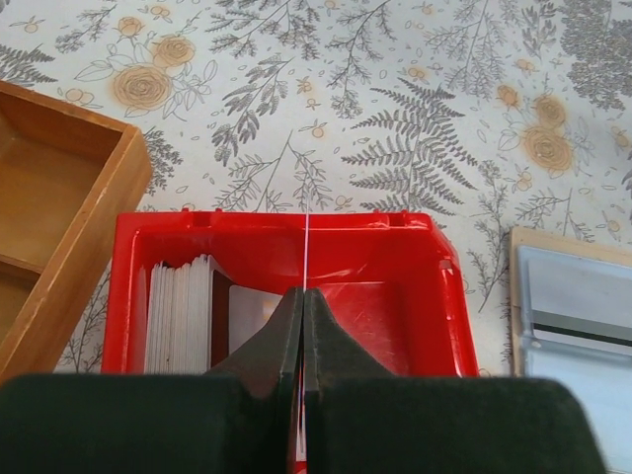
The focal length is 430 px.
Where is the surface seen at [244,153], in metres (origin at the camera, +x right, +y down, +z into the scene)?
(-0.049, -0.057, 0.290)

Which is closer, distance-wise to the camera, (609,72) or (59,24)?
(59,24)

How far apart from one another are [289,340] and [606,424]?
0.849 ft

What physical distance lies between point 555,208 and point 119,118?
0.321 m

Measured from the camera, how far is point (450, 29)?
0.379 meters

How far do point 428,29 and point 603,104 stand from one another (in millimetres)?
171

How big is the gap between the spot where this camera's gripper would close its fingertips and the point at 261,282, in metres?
0.085

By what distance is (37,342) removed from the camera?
0.191 metres

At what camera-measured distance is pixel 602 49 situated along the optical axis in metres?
0.408

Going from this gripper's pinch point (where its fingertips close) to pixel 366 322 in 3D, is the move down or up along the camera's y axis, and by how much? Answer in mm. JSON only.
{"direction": "down", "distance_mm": 31}

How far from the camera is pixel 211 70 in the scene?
31.3 cm

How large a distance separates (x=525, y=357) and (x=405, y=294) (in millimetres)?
86

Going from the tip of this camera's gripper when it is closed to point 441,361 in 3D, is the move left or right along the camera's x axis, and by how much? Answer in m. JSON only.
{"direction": "right", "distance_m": 0.070}

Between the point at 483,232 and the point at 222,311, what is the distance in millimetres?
194

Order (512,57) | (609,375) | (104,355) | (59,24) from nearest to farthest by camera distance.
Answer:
(104,355) → (609,375) → (59,24) → (512,57)

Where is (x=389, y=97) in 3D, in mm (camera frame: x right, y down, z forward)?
(58, -110, 335)

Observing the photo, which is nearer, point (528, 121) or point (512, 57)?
point (528, 121)

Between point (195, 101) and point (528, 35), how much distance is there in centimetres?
31.4

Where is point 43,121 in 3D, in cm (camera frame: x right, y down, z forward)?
(-15.4, -6.5, 23.7)

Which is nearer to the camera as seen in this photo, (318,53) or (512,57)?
(318,53)

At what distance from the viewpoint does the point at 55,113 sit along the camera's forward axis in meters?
0.226

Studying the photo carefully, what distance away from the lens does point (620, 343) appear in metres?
0.277

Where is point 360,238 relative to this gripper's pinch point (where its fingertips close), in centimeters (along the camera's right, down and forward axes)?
(2.5, -2.0, 5.4)

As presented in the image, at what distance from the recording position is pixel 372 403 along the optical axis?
3.2 cm

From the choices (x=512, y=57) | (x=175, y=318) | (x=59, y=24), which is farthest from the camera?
(x=512, y=57)

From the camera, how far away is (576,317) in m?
0.278

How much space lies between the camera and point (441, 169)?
31.6cm
